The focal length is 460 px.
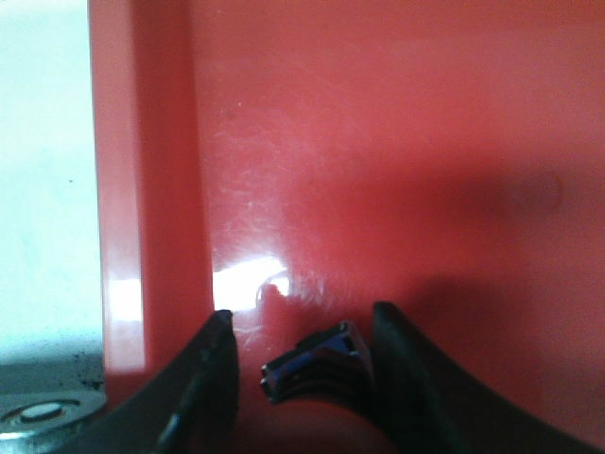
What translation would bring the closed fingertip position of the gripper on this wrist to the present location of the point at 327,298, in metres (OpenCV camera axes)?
(0.007, -0.004, 0.043)

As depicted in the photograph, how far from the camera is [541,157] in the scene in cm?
16.0

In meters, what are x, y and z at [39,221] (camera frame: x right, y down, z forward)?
(-0.093, 0.002, 0.168)

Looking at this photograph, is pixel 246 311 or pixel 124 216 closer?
pixel 124 216

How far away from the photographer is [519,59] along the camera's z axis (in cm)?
16.3

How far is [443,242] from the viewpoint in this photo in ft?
0.52

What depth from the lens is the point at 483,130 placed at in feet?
0.53

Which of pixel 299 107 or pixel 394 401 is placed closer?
pixel 394 401

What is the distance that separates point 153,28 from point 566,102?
0.459 feet

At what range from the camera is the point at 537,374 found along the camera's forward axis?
15.4cm

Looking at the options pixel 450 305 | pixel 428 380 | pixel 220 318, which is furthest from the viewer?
pixel 450 305

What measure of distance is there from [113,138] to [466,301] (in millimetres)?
123

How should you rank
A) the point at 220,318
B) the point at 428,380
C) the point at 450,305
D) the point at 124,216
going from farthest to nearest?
the point at 450,305 > the point at 124,216 > the point at 220,318 > the point at 428,380

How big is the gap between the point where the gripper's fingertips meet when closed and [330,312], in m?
0.04

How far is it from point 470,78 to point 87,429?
153 millimetres

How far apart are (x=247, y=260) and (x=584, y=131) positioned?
0.12 m

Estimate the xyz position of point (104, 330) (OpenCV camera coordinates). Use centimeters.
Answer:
(-5.5, 3.2, 13.3)

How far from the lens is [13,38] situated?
174mm

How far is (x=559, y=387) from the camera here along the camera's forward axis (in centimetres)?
15.3

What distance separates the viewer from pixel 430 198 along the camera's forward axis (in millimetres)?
161

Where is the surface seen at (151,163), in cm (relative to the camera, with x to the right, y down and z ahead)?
(-4.5, -1.6, 14.1)

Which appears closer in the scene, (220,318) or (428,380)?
(428,380)

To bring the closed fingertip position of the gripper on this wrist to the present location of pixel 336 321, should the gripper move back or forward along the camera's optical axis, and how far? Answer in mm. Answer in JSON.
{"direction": "forward", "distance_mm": 42}

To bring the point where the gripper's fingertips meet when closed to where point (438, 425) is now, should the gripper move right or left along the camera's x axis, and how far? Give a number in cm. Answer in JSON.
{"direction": "right", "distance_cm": 1.7}

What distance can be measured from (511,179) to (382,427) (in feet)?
0.32

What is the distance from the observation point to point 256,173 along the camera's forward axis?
0.540ft

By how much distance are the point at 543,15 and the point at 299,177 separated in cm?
10.2
